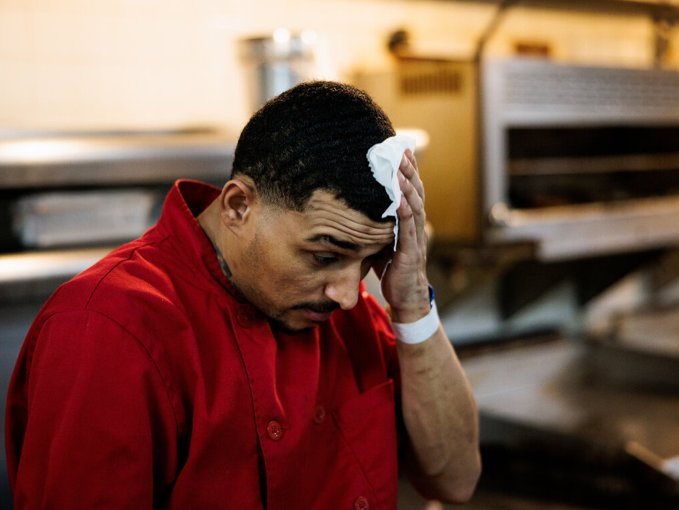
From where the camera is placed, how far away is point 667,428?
90.8 inches

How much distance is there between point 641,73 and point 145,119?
1.84m

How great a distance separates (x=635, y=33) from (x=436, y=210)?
6.23 feet

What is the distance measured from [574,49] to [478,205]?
4.67 ft

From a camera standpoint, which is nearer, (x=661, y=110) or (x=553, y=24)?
(x=661, y=110)

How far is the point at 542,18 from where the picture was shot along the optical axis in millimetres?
3023

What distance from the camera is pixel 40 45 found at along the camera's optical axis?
1987 millimetres

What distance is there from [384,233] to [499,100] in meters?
1.35

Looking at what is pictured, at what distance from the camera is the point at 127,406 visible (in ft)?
2.74

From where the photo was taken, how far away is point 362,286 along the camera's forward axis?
1.30m

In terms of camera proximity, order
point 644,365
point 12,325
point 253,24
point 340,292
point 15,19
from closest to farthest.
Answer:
1. point 340,292
2. point 12,325
3. point 15,19
4. point 253,24
5. point 644,365

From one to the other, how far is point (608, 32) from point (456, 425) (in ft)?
9.09

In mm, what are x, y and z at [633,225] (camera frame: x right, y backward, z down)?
(1120, -2496, -113)

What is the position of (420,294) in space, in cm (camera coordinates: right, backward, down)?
(14, -114, 7)

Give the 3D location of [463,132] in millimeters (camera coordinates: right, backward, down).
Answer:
(413, -2195, -407)

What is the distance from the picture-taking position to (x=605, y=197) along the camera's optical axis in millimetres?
2628

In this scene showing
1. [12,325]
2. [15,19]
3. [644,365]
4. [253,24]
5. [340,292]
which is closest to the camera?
[340,292]

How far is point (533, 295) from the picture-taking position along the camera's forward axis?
3001mm

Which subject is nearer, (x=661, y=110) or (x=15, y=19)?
(x=15, y=19)

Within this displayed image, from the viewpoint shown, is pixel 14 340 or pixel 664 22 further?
pixel 664 22

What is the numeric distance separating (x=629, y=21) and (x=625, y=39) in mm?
94

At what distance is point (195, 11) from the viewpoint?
2.23 meters

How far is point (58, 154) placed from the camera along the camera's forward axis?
149 centimetres
